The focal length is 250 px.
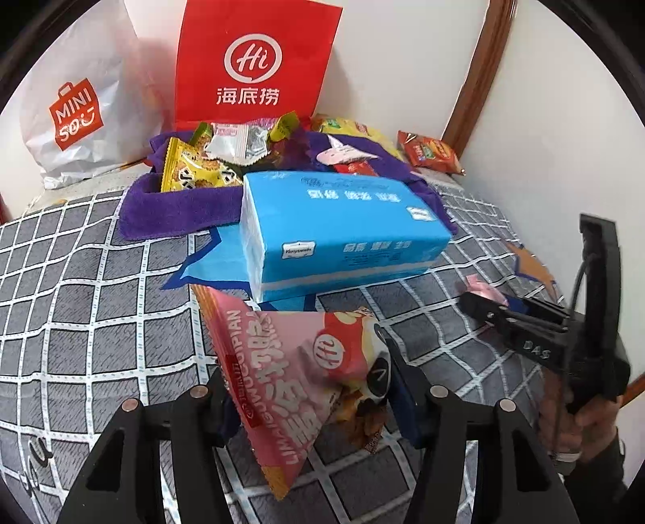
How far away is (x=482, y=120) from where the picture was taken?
0.474 meters

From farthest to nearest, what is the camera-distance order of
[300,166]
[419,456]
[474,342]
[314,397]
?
[300,166], [474,342], [419,456], [314,397]

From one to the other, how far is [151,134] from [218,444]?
0.407 metres

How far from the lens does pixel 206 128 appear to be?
0.202 metres

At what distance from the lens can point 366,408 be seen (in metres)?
0.082

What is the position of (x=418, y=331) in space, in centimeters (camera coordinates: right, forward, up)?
(7.7, 17.7, -4.0)

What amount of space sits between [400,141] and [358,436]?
623mm

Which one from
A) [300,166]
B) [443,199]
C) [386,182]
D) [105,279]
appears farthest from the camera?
[443,199]

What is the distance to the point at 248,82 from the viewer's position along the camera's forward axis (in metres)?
0.269

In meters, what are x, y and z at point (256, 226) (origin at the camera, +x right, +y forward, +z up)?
(-0.036, 0.139, 0.031)

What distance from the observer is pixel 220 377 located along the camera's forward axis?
0.081 meters

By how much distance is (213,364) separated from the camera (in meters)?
0.127

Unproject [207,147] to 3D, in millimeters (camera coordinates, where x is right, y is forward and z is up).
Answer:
(-99, 185, 119)

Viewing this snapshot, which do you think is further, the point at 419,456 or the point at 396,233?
the point at 396,233

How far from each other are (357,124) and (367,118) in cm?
7.5

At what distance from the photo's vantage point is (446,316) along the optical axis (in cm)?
19.4

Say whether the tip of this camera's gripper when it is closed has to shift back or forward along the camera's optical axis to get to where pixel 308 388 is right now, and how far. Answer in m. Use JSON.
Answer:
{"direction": "back", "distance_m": 0.060}

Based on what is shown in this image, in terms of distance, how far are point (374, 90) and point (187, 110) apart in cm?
40.2

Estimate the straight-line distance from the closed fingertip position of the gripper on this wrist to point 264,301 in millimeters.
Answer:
54

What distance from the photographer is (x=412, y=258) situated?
0.620 ft

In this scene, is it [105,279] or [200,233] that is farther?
[200,233]

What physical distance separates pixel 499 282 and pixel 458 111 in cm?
57.9

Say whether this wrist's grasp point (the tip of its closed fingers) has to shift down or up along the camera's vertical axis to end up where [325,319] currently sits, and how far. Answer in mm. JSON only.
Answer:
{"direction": "up", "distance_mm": 22}

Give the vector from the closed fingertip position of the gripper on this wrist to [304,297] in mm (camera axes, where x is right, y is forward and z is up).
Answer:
(-9, 47, 22)

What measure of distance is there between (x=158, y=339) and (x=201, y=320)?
0.032 meters

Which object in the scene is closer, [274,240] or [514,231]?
[274,240]

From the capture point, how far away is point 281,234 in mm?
133
